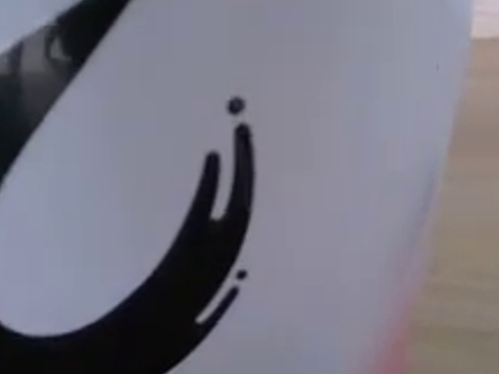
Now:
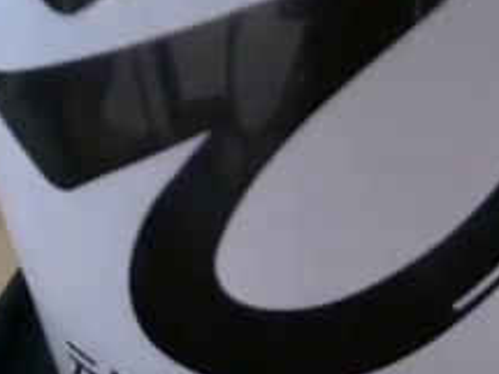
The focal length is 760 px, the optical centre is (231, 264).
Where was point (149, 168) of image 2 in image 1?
moved
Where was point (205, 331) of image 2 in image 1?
on the gripper
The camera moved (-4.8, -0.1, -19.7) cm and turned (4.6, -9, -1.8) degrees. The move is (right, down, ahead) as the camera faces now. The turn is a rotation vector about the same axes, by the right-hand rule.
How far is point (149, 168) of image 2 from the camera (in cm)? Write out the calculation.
Same point in image 1: it moved, so can't triangulate
Depth by eye ~ 5.6 cm
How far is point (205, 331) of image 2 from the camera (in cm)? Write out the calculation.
Same point in image 1: it moves with the camera, so can't triangulate
Depth by eye ~ 6.4 cm
